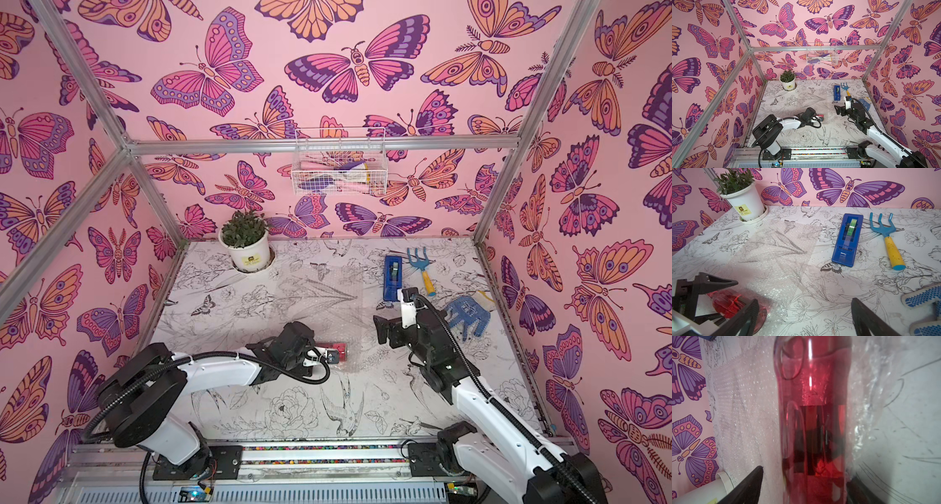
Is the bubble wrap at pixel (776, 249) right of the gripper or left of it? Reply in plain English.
Relative to the gripper, the bubble wrap at pixel (776, 249) is on the left.
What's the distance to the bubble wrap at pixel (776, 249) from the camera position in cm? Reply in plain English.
The distance from the camera to the bubble wrap at pixel (776, 249) is 36.8cm.
